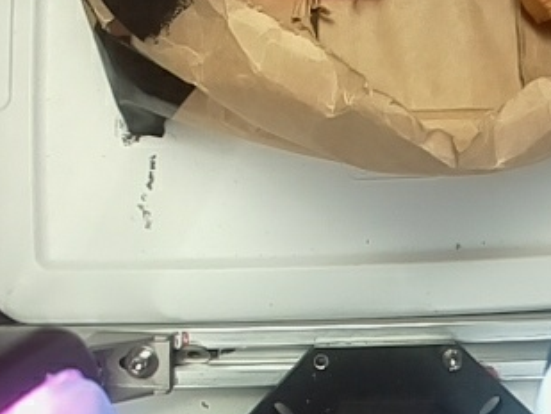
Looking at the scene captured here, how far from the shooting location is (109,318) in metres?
0.291

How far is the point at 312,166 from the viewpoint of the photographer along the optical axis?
0.928ft

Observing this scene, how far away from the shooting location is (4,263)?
0.296 m

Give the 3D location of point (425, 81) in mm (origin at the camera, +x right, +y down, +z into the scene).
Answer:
(71, -60, 275)

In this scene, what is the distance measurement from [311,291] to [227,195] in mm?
61

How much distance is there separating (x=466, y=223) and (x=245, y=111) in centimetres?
14.1

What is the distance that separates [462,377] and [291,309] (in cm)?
8.4

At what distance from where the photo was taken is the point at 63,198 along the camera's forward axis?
0.294 metres

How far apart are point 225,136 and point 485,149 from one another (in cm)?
15.4

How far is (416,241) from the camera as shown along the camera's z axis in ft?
0.914

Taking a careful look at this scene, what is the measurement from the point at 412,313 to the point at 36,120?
20.7cm

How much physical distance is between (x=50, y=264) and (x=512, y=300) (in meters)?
0.223

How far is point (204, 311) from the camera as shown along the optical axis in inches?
11.29

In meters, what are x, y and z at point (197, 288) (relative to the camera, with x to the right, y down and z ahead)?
(-0.038, 0.039, 0.287)

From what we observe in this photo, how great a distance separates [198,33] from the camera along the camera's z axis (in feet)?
0.560

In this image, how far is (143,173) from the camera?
0.952 ft

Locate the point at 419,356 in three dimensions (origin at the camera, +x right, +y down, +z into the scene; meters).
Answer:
(0.066, 0.068, 0.271)

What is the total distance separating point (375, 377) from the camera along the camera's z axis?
0.888 feet
